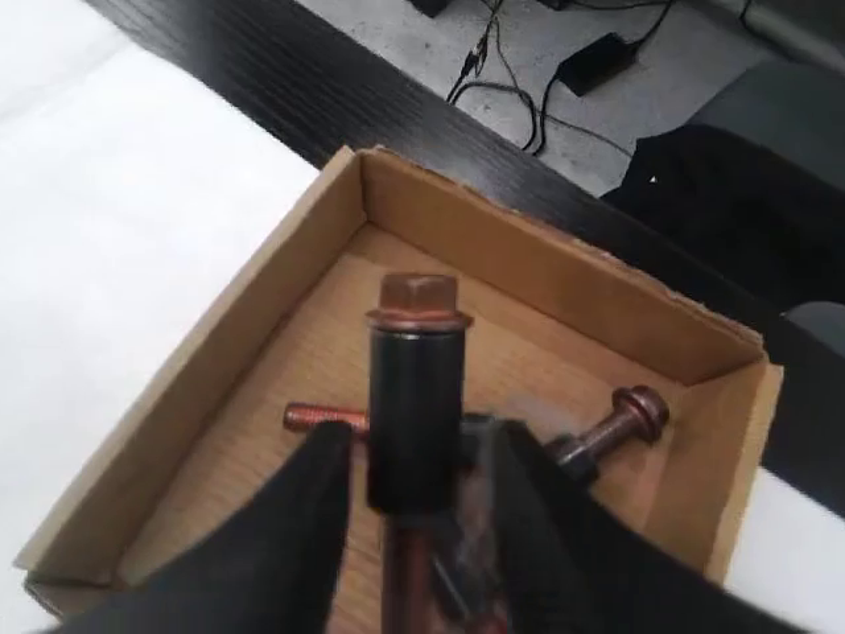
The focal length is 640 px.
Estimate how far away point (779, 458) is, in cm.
23.2
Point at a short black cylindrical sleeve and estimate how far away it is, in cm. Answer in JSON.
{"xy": [416, 414], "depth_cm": 10.6}
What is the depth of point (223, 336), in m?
0.206
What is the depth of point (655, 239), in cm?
26.7
